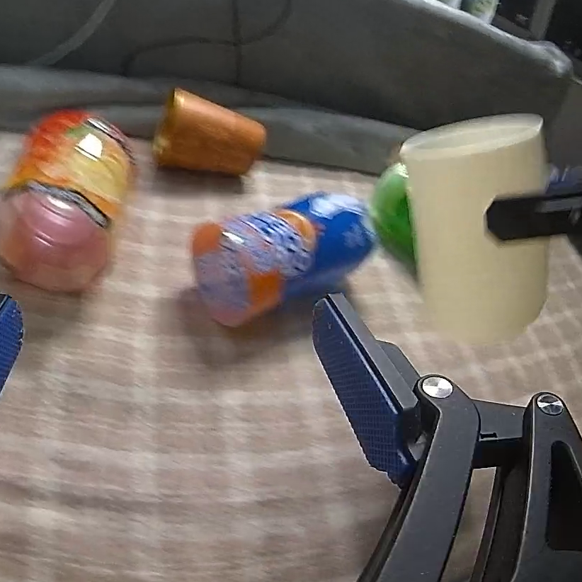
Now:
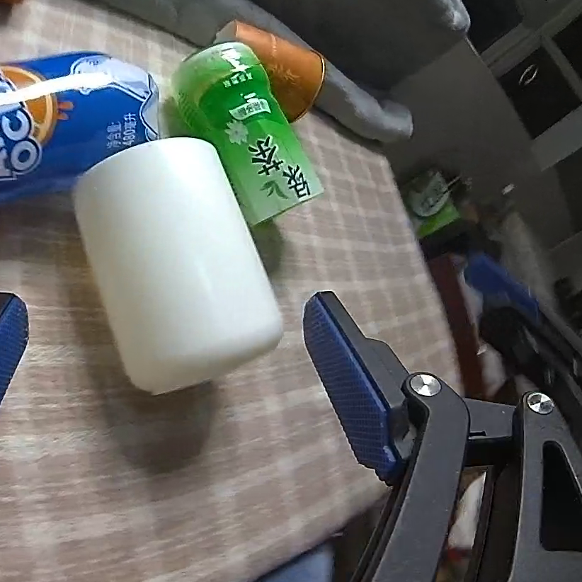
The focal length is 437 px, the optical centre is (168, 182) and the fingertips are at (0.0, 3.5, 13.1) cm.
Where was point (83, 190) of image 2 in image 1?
[339, 280]
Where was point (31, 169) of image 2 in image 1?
[308, 268]
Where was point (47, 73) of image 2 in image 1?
[300, 210]
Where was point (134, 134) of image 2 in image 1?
[362, 238]
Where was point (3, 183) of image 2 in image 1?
[293, 280]
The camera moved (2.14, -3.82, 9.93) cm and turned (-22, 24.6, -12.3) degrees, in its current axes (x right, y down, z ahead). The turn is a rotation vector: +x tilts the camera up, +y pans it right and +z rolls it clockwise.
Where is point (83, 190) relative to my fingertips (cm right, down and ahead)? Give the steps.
Same point in image 1: (339, 280)
Lens distortion: too large to triangulate
Estimated depth ≈ 17.2 cm
Right of the camera = (x - centre x) * depth / focal length = (83 - 168) * 17.2 / 437 = -3.3 cm
Down from the camera = (y - centre y) * depth / focal length = (190 - 182) * 17.2 / 437 = 0.3 cm
Offset = (right, down, depth) - fingertips = (-3.3, 0.3, 17.2) - (0.0, 3.5, 13.1) = (-3.3, -3.2, 4.1) cm
Between the fingers? no
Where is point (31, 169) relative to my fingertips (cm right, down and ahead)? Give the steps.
Same point in image 1: (308, 268)
Lens distortion: too large to triangulate
Estimated depth ≈ 15.9 cm
Right of the camera = (x - centre x) * depth / focal length = (31 - 168) * 15.9 / 437 = -5.0 cm
Down from the camera = (y - centre y) * depth / focal length = (169 - 182) * 15.9 / 437 = -0.5 cm
Offset = (right, down, depth) - fingertips = (-5.0, -0.5, 15.9) - (0.0, 3.5, 13.1) = (-5.0, -4.0, 2.8) cm
Between the fingers? no
